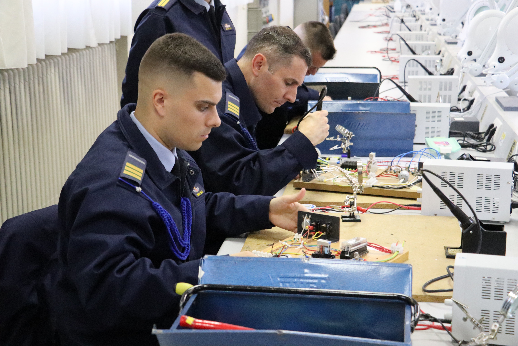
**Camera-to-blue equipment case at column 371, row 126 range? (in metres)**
2.92 metres

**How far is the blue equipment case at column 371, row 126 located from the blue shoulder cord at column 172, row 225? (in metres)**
1.23 metres

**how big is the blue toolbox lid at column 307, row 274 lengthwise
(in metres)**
0.42 metres

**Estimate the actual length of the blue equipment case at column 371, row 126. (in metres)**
0.40 metres

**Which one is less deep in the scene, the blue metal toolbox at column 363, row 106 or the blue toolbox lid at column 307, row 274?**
The blue toolbox lid

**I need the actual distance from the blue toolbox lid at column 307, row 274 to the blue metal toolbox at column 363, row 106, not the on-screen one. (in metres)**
1.56 metres

